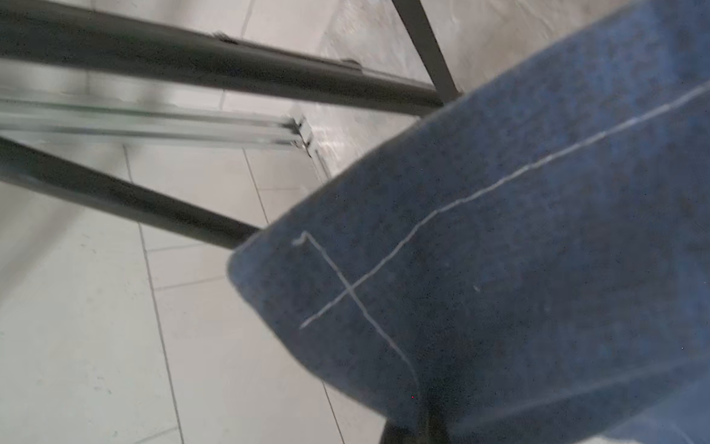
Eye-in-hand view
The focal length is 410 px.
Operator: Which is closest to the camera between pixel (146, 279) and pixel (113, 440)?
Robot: Pixel (113, 440)
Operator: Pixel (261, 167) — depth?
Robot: Around 499 mm
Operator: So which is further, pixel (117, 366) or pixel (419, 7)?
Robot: Pixel (117, 366)
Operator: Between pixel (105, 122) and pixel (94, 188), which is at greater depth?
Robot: Pixel (105, 122)
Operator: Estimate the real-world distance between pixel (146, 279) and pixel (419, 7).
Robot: Around 337 mm
